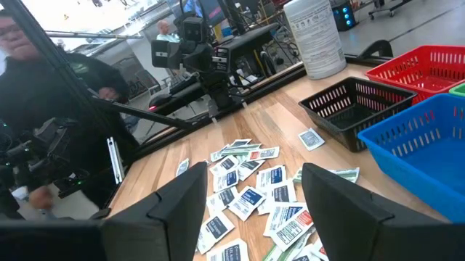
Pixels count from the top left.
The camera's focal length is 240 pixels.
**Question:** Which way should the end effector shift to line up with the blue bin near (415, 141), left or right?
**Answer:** right

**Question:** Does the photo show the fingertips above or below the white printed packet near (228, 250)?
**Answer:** above

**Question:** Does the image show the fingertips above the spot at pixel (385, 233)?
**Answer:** yes

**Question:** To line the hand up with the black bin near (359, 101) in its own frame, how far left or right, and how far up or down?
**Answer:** right 21.9 cm / down 4.4 cm

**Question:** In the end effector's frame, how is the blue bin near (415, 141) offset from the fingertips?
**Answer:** right 21.5 cm / down 5.7 cm / forward 17.0 cm

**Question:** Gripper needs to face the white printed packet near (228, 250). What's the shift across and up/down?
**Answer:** left 1.5 cm / down 18.0 cm

